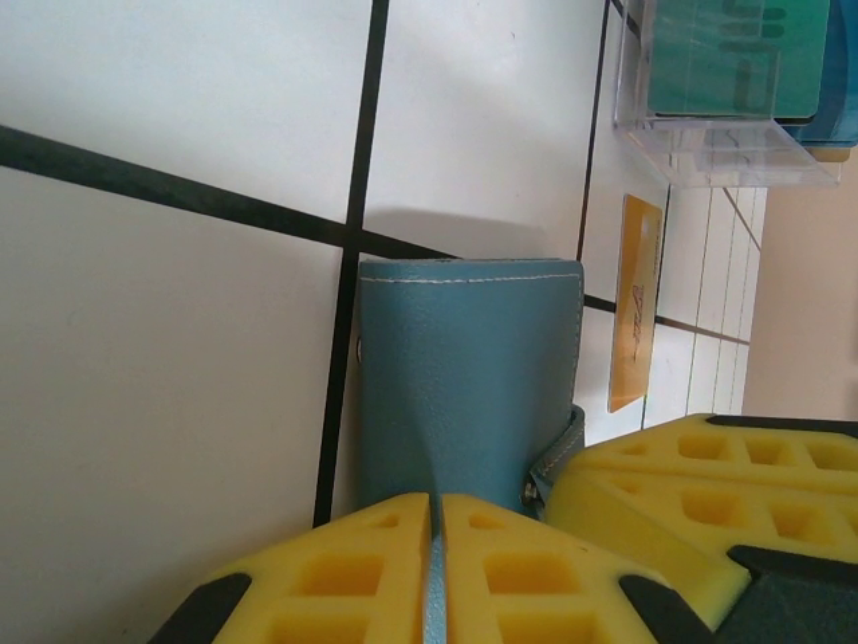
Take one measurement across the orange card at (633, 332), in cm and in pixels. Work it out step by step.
Physical size ≈ 8.5 cm
Endpoints: (627, 403), (645, 201)
Size in pixels = √((645 − 627)² + (403 − 201)²) = 203 px
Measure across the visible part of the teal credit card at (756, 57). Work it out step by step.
Physical size ≈ 5.4 cm
Endpoints: (652, 55), (822, 59)
Size in pixels = √((822 − 652)² + (59 − 55)²) = 170 px
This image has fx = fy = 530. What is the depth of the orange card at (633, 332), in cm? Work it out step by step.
Depth = focal length × physical size ÷ size in pixels = 530 × 8.5 ÷ 203 = 22.2 cm
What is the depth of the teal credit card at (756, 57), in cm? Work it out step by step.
Depth = focal length × physical size ÷ size in pixels = 530 × 5.4 ÷ 170 = 16.8 cm
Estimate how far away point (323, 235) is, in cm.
8.6
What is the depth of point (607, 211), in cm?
18.8
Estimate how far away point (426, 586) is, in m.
0.094
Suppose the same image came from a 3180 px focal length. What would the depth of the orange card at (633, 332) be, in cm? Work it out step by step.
Depth = focal length × physical size ÷ size in pixels = 3180 × 8.5 ÷ 203 = 133.2 cm
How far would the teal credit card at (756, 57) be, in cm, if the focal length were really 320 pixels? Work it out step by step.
Depth = focal length × physical size ÷ size in pixels = 320 × 5.4 ÷ 170 = 10.2 cm
